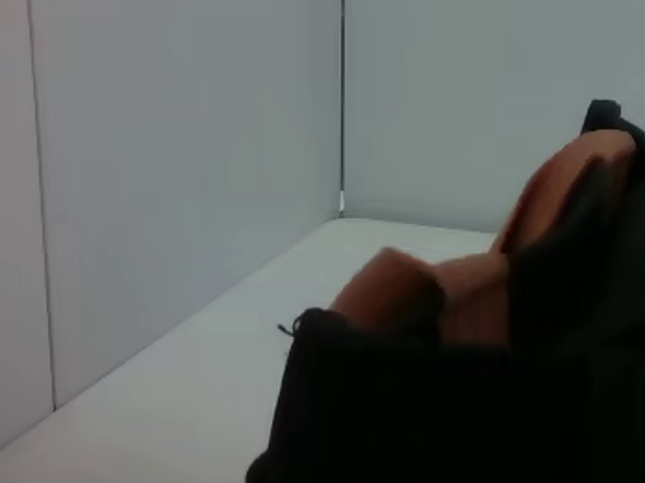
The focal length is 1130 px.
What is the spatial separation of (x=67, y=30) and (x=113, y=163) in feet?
0.289

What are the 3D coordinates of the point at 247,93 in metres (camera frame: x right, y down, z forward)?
(-0.052, -0.104, 0.782)

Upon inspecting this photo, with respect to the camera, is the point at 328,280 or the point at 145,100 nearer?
the point at 145,100

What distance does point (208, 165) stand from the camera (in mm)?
737

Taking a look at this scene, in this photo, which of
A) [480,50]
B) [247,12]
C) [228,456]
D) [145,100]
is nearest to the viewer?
[228,456]

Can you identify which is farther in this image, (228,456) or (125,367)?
(125,367)

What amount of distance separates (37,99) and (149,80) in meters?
0.110

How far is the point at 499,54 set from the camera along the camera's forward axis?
0.893 metres

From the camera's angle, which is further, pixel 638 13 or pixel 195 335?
pixel 638 13

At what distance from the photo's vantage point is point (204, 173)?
73.6 cm

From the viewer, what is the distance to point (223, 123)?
0.750 meters

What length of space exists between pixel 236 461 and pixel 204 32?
0.946 feet

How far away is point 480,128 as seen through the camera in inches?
36.12

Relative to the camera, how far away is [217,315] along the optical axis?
0.739m

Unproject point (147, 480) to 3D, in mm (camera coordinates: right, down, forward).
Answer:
(-82, 111, 535)

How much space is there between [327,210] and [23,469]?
459mm

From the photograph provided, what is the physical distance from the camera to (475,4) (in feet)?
2.910

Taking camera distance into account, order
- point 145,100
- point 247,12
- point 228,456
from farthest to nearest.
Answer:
point 247,12 > point 145,100 > point 228,456

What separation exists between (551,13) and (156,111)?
0.358m

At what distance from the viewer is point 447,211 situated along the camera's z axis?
3.117ft

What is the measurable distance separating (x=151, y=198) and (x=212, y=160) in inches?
3.25

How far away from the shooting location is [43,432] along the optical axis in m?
0.582

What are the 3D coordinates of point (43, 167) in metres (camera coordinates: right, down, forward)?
(-0.140, -0.037, 0.564)
